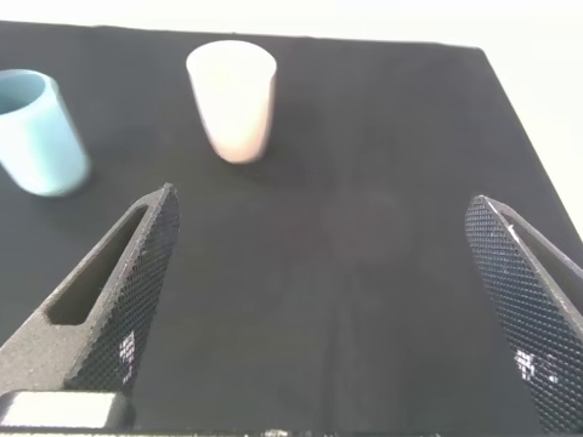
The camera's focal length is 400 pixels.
Operator: For pixel column 32, row 39 and pixel column 417, row 329, which is farther from the camera?
Robot: pixel column 32, row 39
Operator: For pixel column 222, row 223 and pixel column 180, row 390, which is farther from the camera?
Robot: pixel column 222, row 223
Operator: For pixel column 64, row 350 and pixel column 307, row 67, which is farther from the camera?
Robot: pixel column 307, row 67
Operator: Please compute the straight-line distance between pixel column 417, row 329 and pixel column 222, row 223.
Robot: 19.8 centimetres
Operator: From where this photo was taken, how far away is pixel column 392, row 128?
Robot: 48.7 centimetres
